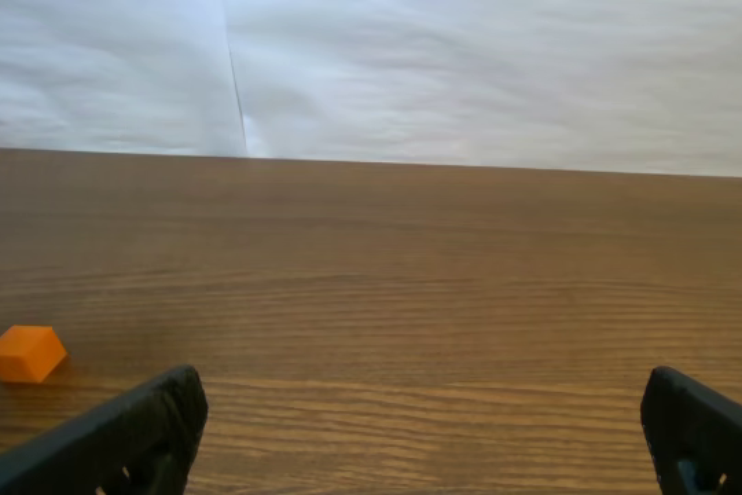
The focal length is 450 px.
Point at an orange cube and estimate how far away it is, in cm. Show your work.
Location: (28, 351)
Edge pixels: (26, 326), (26, 381)
Size in pixels = 381 - 326 = 55 px
True size ≈ 3.6 cm
Depth = focal length × true size / size in pixels = 450 × 3.6 / 55 = 29.5 cm
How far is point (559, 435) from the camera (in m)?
0.281
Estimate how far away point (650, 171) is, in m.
0.627
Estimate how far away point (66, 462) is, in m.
0.066
